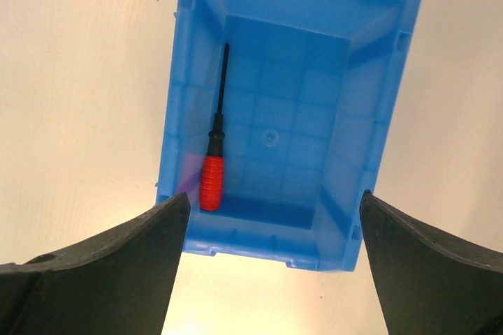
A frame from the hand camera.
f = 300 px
Moving forward 200 millimetres along where it's aimed, does the hand stay short of the screwdriver at column 213, row 164? Reply YES or NO.
NO

If the jaws kept going straight ahead, would they pass within 49 millimetres of the screwdriver at column 213, row 164? Reply YES or NO.
NO

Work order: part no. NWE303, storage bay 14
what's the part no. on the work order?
NWE303

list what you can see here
A blue plastic bin, a screwdriver, a pale surface and two dark gripper fingers.

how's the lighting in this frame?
Bright, with a warm tint

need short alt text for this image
Wrist-camera view of a red-handled screwdriver lying in a blue bin between two gripper fingers.

